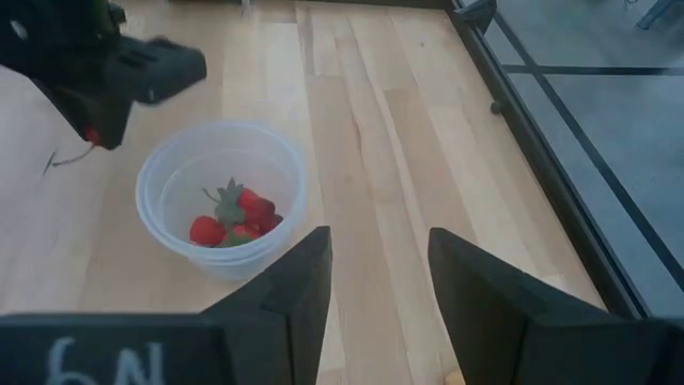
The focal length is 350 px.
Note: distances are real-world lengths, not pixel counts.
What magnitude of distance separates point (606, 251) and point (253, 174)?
0.333 m

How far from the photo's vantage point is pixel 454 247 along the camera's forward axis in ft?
0.287

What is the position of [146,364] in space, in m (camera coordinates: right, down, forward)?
(-0.021, 0.018, 0.036)

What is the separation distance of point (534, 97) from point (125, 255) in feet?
7.158

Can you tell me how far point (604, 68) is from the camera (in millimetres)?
2236

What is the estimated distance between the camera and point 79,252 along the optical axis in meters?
0.268

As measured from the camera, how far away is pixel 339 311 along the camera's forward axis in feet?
0.904

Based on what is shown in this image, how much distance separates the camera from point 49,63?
208 millimetres

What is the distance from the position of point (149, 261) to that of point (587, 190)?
186.2 cm

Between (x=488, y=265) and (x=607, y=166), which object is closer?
(x=488, y=265)

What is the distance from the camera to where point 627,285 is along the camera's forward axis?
30.6 cm

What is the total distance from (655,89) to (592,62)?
0.411 meters

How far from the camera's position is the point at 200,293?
26.6cm

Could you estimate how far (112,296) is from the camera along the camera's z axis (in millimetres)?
255

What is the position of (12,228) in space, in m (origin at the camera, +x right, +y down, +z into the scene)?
(-0.263, 0.029, 0.270)

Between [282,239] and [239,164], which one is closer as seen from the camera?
[282,239]

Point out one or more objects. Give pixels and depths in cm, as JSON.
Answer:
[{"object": "tub", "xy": [222, 198], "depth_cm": 28.3}]
